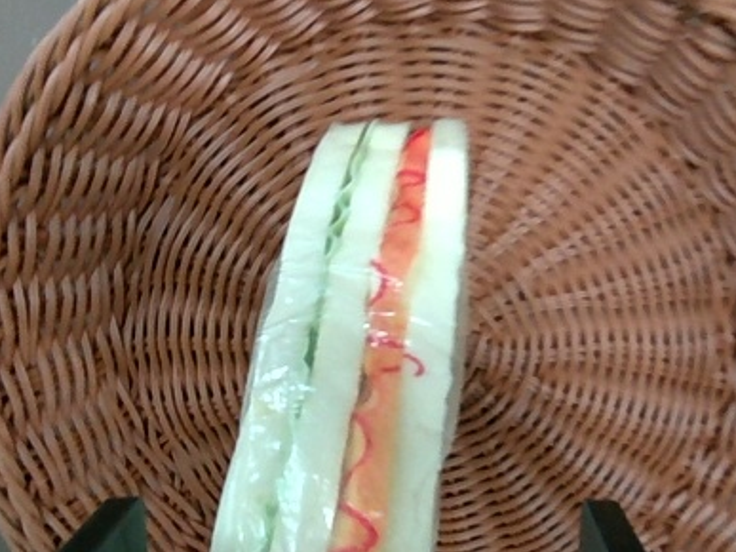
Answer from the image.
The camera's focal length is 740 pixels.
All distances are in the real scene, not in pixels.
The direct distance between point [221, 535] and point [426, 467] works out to 0.048 m.
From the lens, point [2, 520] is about 0.243 m away.
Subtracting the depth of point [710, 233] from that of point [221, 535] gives -0.083 m.
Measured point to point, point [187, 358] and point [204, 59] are 0.104 m apart.
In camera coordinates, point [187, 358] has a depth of 0.271 m.
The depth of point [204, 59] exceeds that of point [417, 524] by 0.079 m.
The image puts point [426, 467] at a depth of 0.172 m.
